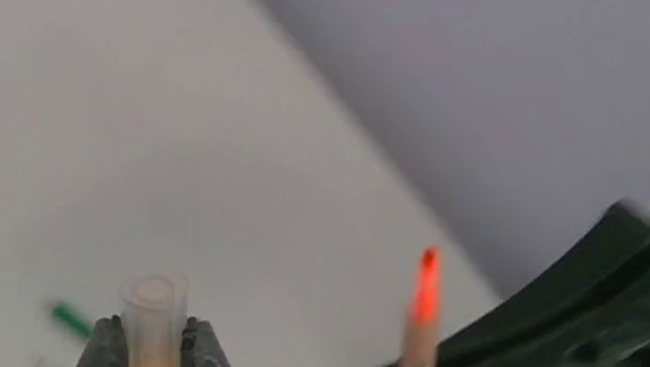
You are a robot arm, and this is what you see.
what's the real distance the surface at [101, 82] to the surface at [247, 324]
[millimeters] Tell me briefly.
Roughly 252 millimeters.

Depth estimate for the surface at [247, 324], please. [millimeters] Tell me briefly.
About 593 millimeters from the camera.

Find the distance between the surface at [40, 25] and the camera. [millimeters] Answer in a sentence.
It's 642 millimeters away.

